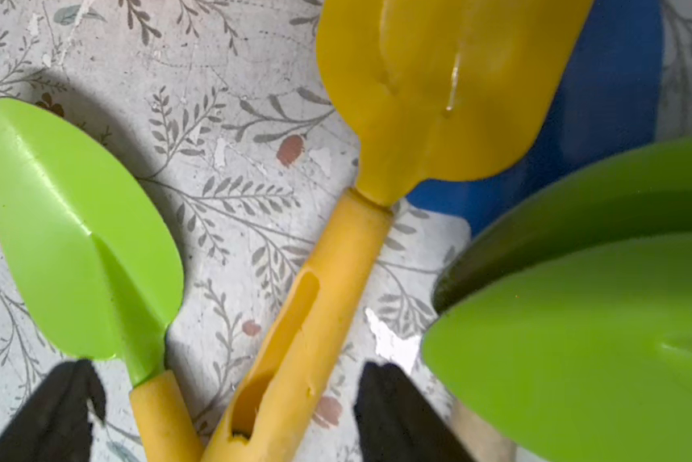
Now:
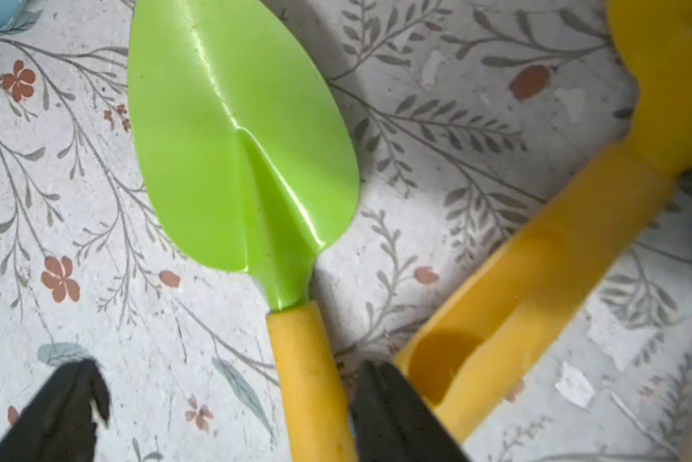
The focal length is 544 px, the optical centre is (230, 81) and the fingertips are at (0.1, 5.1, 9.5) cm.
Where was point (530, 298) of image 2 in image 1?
[301, 334]
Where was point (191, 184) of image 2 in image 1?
[60, 289]
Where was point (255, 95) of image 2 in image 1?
[91, 203]
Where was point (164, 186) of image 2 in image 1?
[37, 296]
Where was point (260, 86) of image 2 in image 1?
[92, 195]
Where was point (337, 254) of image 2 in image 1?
[183, 325]
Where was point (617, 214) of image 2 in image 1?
[353, 248]
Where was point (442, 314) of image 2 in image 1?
[258, 361]
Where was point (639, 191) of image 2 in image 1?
[362, 226]
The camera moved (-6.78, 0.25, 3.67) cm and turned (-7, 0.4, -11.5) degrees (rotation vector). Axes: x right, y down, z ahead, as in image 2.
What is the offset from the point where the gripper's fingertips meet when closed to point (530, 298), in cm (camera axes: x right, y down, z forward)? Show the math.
Match in image 1: (301, 334)
Lens distortion: small
Without the rotation = (301, 334) rotated by (7, -0.4, 11.5) degrees = (251, 265)
Parallax in x = 251 - 530 = -279 px
Pixels from centre = 251 - 230 = 21 px
Depth = (focal length × move right - pixels from centre × move ahead) / parallax = (544 × (-6.78) - 21 × 3.67) / (-279) = (-3688.32 - 77.07) / (-279) = -3765.39 / (-279) = 13.5 cm
Right of the camera ≈ 7.5 cm
Down from the camera ≈ 5.0 cm
Offset = (right, down, depth) - fingertips = (7.5, 5.0, 13.5) - (0.1, 5.1, 9.5) = (7.4, -0.1, 4.0) cm
Between the fingers? no
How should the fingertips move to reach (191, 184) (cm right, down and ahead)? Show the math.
Match in image 1: (60, 289)
Lens distortion: small
Without the rotation = (60, 289) rotated by (7, -0.4, 11.5) degrees = (31, 180)
Parallax in x = 31 - 191 = -160 px
Pixels from centre = 31 - 230 = -199 px
Depth = (focal length × move right - pixels from centre × move ahead) / parallax = (544 × (-6.78) - (-199) × 3.67) / (-160) = (-3688.32 - (-730.33)) / (-160) = -2957.99 / (-160) = 18.5 cm
Right of the camera ≈ -1.3 cm
Down from the camera ≈ 3.3 cm
Offset = (right, down, depth) - fingertips = (-1.3, 3.3, 18.5) - (0.1, 5.1, 9.5) = (-1.4, -1.8, 9.0) cm
Between the fingers? no
